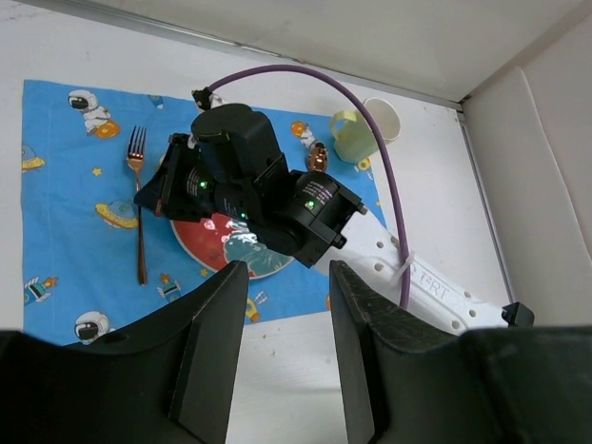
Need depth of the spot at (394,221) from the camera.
~712 millimetres

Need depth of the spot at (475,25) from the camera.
~731 millimetres

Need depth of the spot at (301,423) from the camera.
~511 millimetres

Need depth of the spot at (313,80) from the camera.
~740 millimetres

